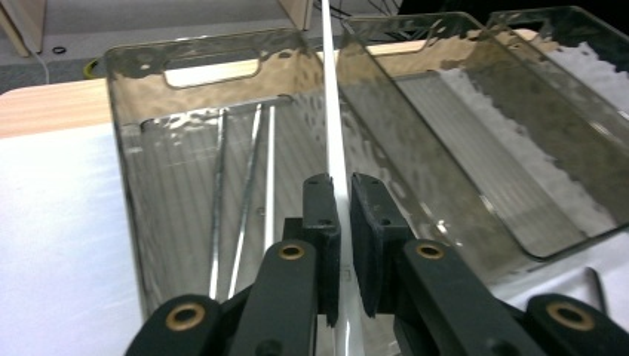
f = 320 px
<question>The surface at <509, 152> or the surface at <466, 218>, which one's closer?
Options: the surface at <466, 218> | the surface at <509, 152></question>
<answer>the surface at <466, 218></answer>
<question>How much distance separates the camera from the surface at <275, 45>?
Options: 17 cm | 29 cm</question>
<answer>29 cm</answer>
<question>How far back is the surface at <557, 209> relative to the surface at <258, 221>, as seen by the camera?
Options: 5 cm | 3 cm</question>
<answer>5 cm</answer>
